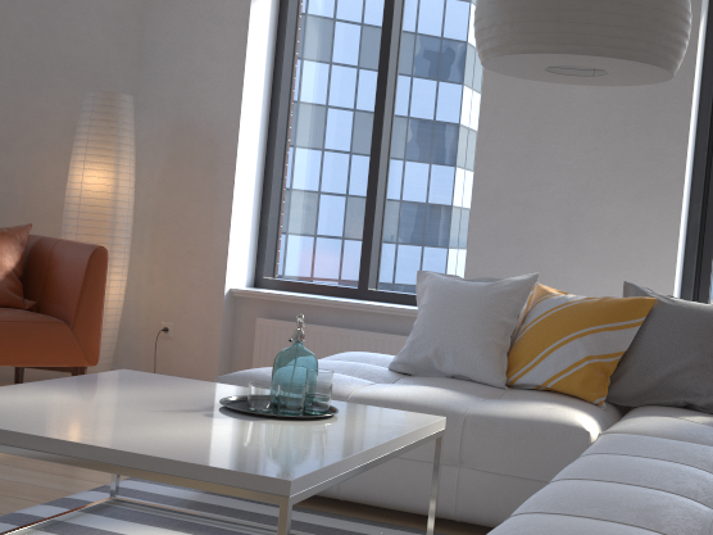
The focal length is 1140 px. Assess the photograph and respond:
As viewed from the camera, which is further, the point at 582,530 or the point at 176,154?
the point at 176,154

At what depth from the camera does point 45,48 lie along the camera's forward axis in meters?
6.04

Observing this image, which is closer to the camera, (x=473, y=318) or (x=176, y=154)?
(x=473, y=318)

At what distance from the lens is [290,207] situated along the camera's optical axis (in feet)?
21.1

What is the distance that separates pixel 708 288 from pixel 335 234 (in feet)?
6.61

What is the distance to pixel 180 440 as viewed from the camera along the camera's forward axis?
2.59m

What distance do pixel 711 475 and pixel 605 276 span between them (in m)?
2.48

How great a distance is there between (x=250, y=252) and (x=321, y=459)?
3.83 metres

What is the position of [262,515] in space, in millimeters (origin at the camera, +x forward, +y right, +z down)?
(3709, -306, 804)

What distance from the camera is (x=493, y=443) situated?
363 cm

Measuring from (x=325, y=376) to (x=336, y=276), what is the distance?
3217 mm

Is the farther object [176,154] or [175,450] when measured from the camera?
[176,154]

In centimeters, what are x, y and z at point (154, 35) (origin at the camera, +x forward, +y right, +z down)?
(621, -110, -127)

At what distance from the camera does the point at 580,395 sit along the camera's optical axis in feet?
13.2

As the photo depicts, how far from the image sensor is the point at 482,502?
143 inches

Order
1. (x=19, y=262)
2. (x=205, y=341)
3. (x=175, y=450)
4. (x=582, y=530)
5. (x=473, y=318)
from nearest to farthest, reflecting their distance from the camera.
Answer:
(x=582, y=530) → (x=175, y=450) → (x=473, y=318) → (x=19, y=262) → (x=205, y=341)

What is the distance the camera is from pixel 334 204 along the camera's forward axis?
20.8 ft

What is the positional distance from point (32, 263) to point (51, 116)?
103 cm

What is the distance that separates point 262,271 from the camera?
6.34 meters

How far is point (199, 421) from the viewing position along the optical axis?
2.86 metres

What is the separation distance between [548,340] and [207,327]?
2.41 metres

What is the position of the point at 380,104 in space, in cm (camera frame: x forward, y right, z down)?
(610, 13, -87)

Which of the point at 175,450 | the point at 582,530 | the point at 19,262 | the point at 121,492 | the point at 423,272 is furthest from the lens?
the point at 19,262
